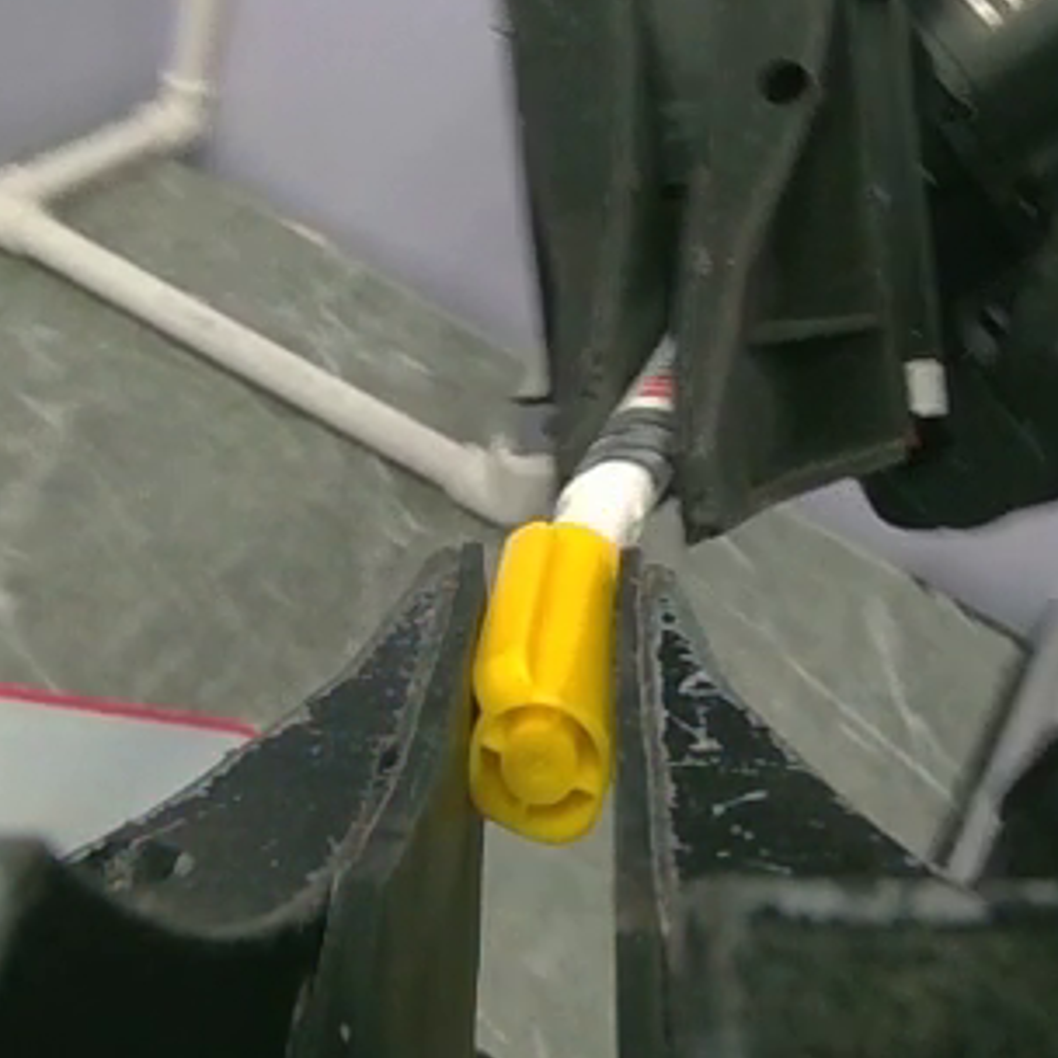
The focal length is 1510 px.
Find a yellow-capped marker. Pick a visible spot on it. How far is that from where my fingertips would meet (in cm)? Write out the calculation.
Where the fingertips would meet: pixel (564, 590), depth ≈ 14.9 cm
Yellow-capped marker: pixel (541, 645), depth ≈ 11.8 cm
Ahead = object depth − fingertip depth = 11.8 − 14.9 = -3.1 cm
Right of the fingertips ≈ -0.1 cm
Down from the fingertips ≈ 0.1 cm
Total distance = √(ahead² + right² + down²) = √((-3.1)² + (-0.1)² + 0.1²) = 3.1 cm
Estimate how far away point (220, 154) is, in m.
1.077
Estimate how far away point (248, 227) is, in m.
0.998
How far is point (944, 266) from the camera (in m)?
0.362
